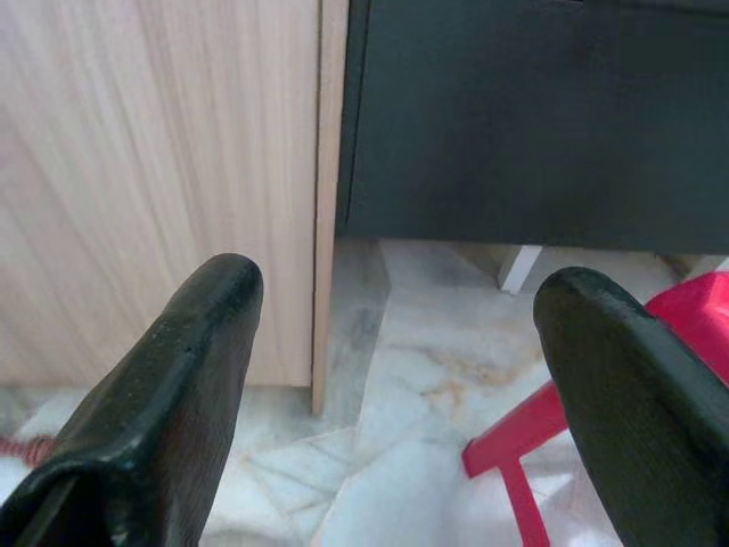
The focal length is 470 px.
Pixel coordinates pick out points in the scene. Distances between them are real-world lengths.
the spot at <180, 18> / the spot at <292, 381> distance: 46.7 centimeters
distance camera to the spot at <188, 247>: 42.9 centimeters
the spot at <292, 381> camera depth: 63.6 centimeters
